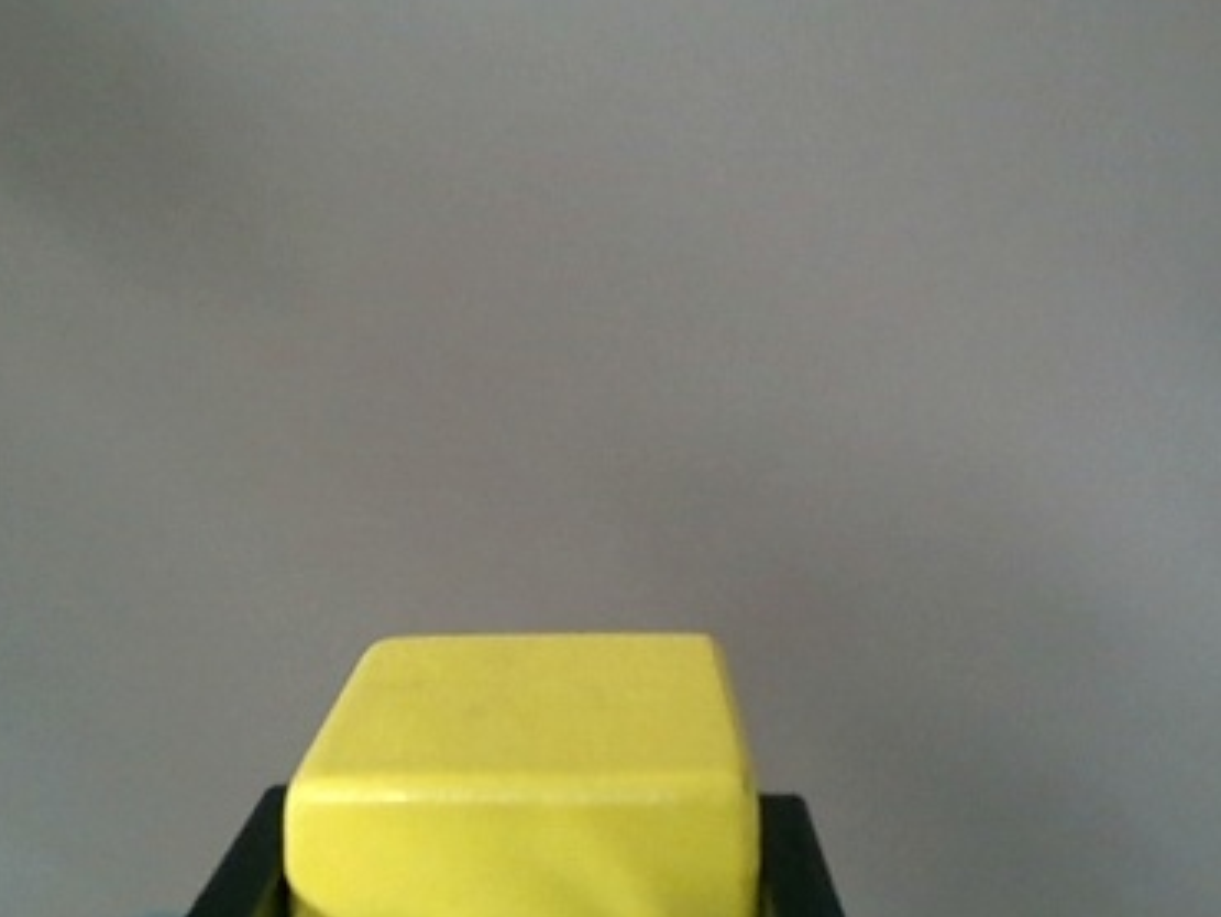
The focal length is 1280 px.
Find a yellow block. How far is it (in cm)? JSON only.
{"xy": [523, 819], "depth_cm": 13.5}
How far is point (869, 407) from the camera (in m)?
0.449
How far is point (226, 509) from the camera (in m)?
0.487
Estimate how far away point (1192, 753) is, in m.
0.462
